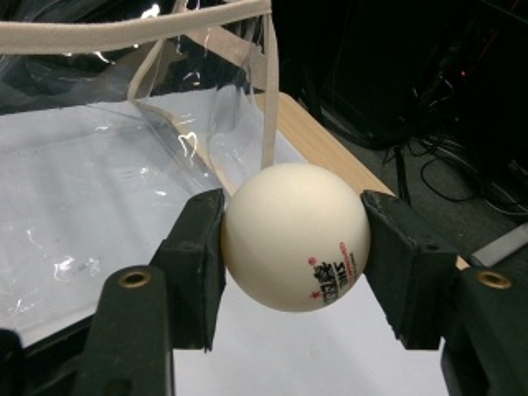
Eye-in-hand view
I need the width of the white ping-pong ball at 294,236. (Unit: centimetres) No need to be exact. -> 4 cm
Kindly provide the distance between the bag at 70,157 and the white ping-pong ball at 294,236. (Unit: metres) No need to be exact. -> 0.37 m
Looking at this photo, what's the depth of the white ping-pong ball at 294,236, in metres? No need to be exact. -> 0.08 m
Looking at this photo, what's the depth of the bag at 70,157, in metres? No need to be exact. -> 0.38 m
